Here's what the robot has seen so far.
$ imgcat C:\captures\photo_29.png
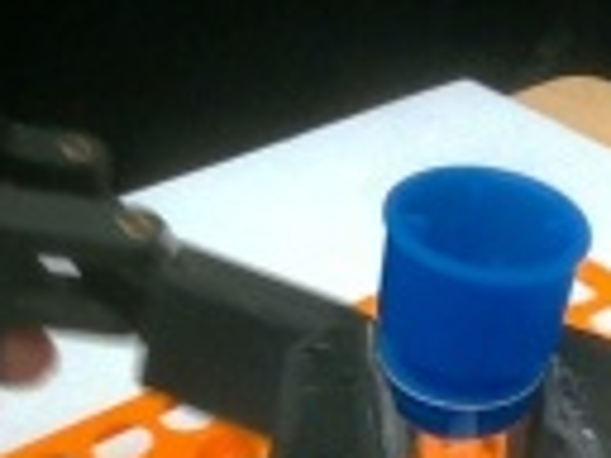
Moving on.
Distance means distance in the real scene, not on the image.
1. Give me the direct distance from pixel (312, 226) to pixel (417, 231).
That's roughly 41.7 centimetres.
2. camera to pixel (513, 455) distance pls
Looks like 8.2 centimetres.
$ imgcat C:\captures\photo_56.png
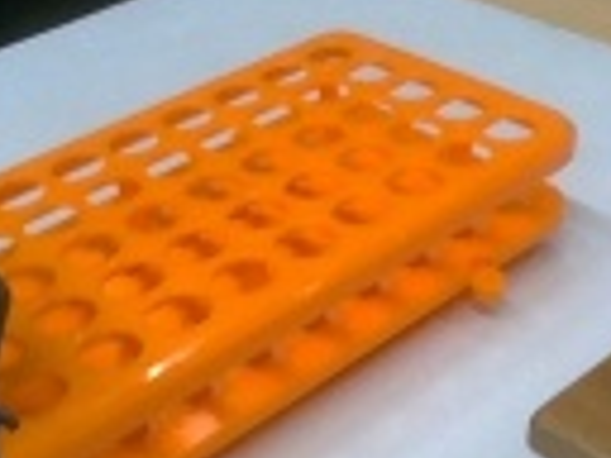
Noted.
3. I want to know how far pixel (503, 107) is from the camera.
The depth is 35.9 centimetres.
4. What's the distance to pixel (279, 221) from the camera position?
31.2 centimetres from the camera.
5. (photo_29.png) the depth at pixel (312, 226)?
Looks like 49.0 centimetres.
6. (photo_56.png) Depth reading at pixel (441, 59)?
That's 50.5 centimetres.
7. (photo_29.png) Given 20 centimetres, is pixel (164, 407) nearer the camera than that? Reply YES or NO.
NO.
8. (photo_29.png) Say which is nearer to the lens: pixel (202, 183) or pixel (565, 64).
Pixel (202, 183) is in front.
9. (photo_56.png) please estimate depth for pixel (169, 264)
Close to 29.8 centimetres.
